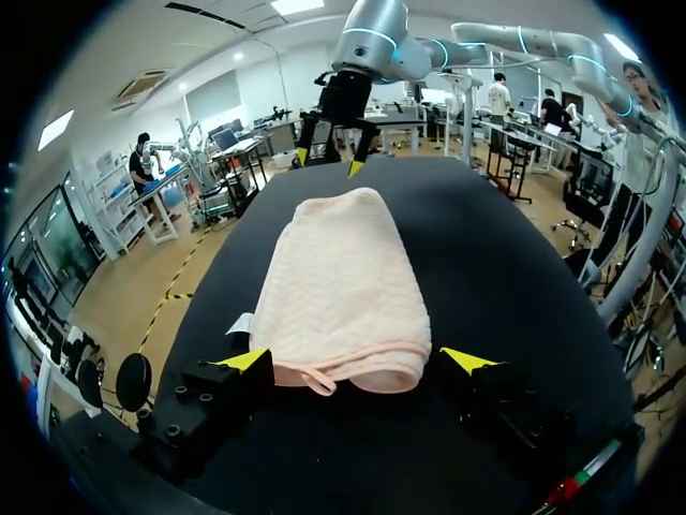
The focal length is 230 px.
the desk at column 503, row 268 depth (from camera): 30 centimetres.
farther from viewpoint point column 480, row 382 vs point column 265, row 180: Point column 265, row 180.
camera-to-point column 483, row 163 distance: 254 centimetres.
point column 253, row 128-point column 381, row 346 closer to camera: Point column 381, row 346.
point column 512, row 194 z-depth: 185 centimetres.
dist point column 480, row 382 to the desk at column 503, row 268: 30 centimetres.
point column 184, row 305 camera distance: 134 centimetres.
